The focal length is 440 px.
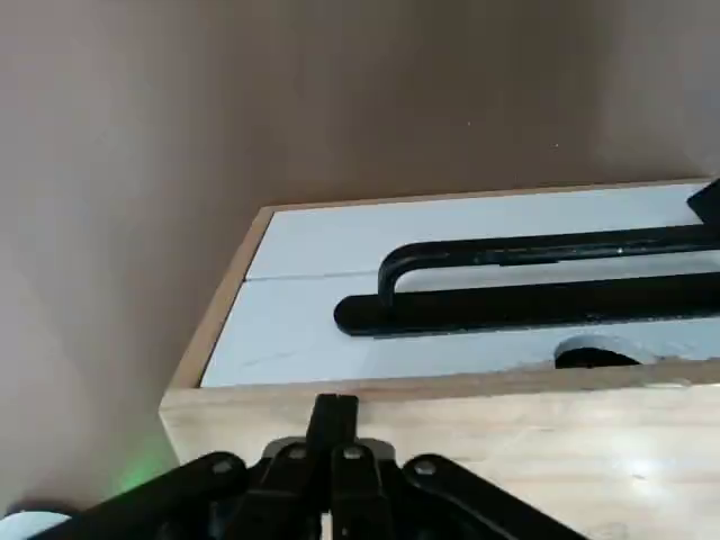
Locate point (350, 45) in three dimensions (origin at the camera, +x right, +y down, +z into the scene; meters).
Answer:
(-0.007, -0.150, 0.282)

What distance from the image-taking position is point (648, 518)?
0.196 m

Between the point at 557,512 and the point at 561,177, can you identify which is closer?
the point at 557,512

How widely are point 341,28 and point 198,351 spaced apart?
218 millimetres

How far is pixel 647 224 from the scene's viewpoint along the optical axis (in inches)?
10.42

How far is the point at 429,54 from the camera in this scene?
285 millimetres

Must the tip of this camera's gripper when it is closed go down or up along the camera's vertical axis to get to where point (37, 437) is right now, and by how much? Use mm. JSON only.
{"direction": "down", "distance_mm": 124}

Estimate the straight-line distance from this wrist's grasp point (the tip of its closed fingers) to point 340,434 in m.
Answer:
0.035

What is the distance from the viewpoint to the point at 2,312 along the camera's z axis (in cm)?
38.8

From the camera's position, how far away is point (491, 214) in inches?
11.56

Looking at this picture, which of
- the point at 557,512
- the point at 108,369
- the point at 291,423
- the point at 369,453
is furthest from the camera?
the point at 108,369

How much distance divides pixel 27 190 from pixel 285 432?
30.6 cm

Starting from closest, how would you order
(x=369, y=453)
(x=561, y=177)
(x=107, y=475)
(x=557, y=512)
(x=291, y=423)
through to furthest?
(x=369, y=453)
(x=291, y=423)
(x=557, y=512)
(x=561, y=177)
(x=107, y=475)

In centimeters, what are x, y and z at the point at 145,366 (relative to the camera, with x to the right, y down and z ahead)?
(-20.9, 8.7, 42.0)

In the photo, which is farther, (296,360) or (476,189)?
(476,189)

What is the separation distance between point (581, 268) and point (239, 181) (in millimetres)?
240

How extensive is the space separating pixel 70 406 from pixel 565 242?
19.44 inches

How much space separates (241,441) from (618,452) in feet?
0.493

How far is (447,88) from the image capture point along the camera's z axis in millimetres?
295

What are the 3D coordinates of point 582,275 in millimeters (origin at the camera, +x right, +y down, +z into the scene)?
(106, -1, 209)

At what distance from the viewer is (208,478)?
9.9 centimetres

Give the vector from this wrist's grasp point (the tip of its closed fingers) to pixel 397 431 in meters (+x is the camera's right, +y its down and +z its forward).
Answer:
(0.022, 0.009, 0.011)

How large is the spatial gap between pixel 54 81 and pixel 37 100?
0.065ft

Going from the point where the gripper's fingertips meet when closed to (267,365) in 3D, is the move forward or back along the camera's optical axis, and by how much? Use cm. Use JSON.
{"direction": "forward", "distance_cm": 2.5}

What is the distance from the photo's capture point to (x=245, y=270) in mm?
251

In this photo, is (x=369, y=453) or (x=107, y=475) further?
(x=107, y=475)

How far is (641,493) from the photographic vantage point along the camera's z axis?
18.7cm
